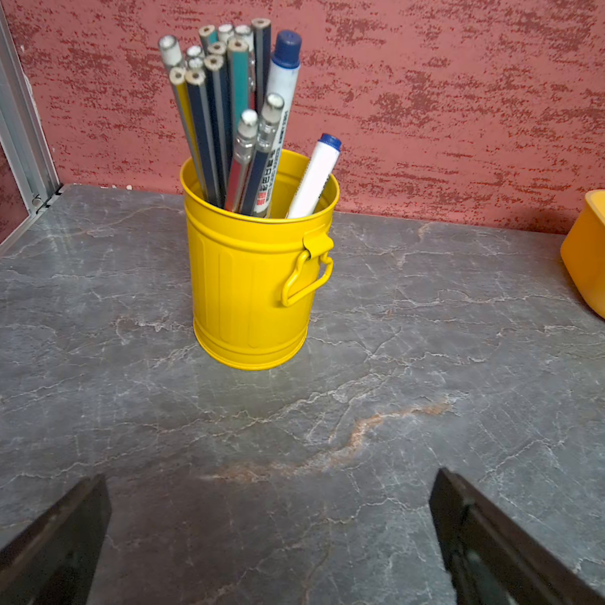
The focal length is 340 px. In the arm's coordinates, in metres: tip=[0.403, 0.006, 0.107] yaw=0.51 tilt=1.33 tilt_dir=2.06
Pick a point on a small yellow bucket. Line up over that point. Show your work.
Small yellow bucket: at (254, 259)
Going straight down, the gripper lands at: (249, 584)
Gap right in the image ≈ -0.008 m
Gap up in the image ≈ 0.113 m
Image right, in the arm's axes = (cos(yaw), sin(yaw)) = (cos(0.51), sin(0.51)) = (0.873, 0.488)
Image up, in the arm's axes = (-sin(yaw), cos(yaw)) = (-0.488, 0.873)
Move = gap right * image right + gap up * image up = -0.008 * (0.873, 0.488) + 0.113 * (-0.488, 0.873) = (-0.062, 0.095) m
New position = tip + move = (0.403, 0.006) + (-0.062, 0.095) = (0.341, 0.101) m
Distance to move = sqrt((-0.062)^2 + 0.095^2) = 0.113 m
Lined up to begin with (within 0.02 m)? 0.113 >= 0.02, so no
